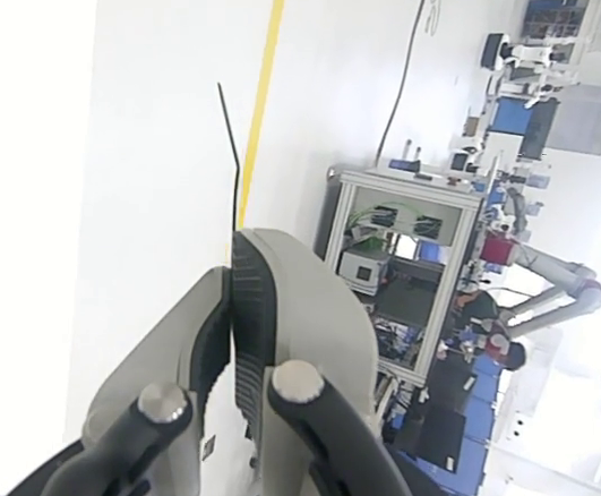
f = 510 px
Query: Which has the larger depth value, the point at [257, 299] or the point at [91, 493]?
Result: The point at [257, 299].
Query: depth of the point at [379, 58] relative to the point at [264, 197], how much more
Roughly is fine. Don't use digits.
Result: One hundred four centimetres.
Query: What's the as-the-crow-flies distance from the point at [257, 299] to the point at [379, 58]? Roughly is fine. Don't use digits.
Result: Three hundred seventy-two centimetres.
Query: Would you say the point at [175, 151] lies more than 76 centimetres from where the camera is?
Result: Yep.
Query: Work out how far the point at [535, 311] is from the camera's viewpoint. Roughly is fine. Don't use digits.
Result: Three hundred eighty-seven centimetres.
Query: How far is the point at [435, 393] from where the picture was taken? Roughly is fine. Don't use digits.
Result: Three hundred forty-seven centimetres.
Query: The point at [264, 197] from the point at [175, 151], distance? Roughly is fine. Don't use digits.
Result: Eighty centimetres.
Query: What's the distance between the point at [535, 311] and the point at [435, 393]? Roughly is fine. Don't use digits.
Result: One hundred two centimetres.
